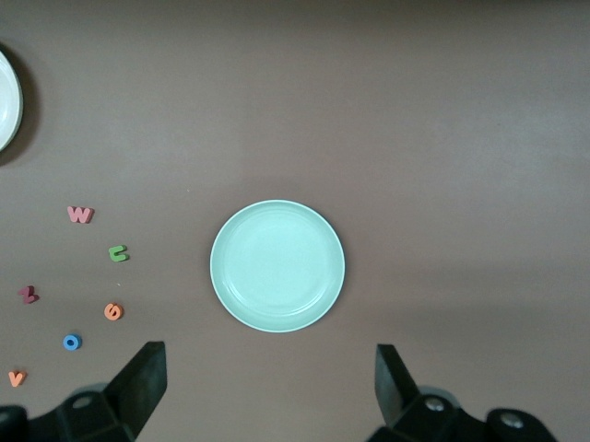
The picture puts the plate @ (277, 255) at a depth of 54.2 cm.
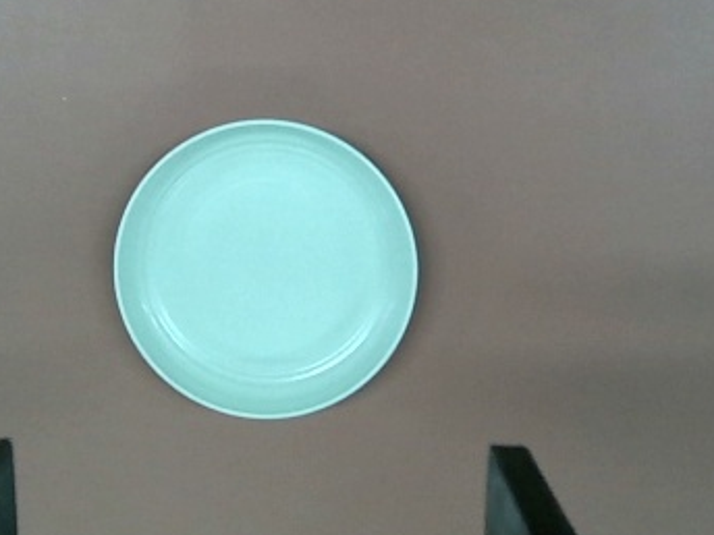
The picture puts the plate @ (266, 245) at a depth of 54.2 cm.
